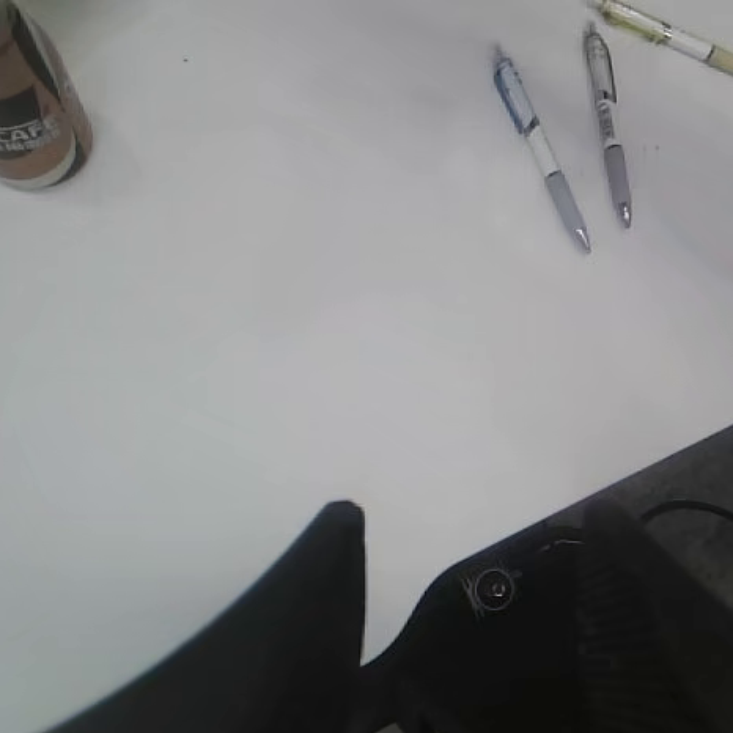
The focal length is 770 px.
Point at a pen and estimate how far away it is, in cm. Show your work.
Pixel: (507, 77)
Endpoints: (495, 55), (586, 251)
Apparent size = √((586 − 495)² + (251 − 55)²) = 216 px
True size ≈ 14.3 cm
Distance from the camera = focal length × true size ÷ apparent size = 770 × 14.3 ÷ 216 = 51.0 cm
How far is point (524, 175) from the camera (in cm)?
49.1
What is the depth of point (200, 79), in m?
0.458
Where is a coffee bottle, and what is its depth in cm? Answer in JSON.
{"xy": [21, 117], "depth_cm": 35.8}
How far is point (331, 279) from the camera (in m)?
0.445
